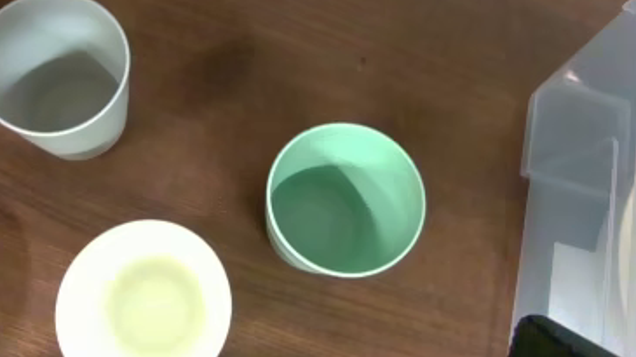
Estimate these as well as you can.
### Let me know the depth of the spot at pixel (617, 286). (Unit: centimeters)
22.9

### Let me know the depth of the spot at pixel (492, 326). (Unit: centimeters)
36.7

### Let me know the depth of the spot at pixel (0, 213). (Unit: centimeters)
32.0

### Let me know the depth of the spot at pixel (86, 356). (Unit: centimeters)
24.5

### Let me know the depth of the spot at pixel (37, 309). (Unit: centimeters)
31.2

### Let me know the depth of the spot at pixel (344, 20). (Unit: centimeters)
40.1

